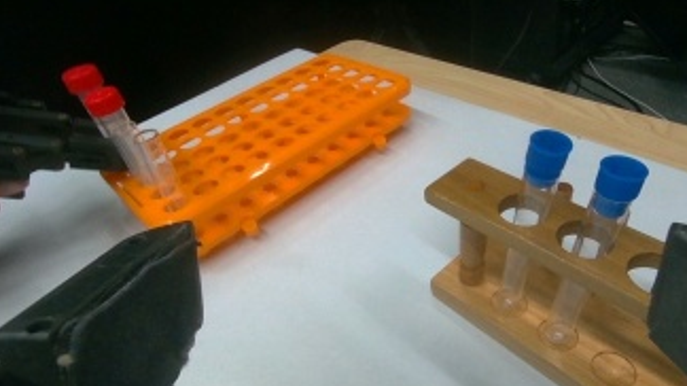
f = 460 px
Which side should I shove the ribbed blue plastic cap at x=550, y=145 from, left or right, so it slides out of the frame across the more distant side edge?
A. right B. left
A. right
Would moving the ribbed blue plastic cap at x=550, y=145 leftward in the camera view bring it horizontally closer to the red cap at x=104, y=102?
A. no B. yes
B. yes
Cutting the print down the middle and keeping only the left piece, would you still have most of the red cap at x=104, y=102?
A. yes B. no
A. yes
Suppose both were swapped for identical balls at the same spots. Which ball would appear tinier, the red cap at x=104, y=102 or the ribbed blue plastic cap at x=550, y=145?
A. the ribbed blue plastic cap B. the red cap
B. the red cap
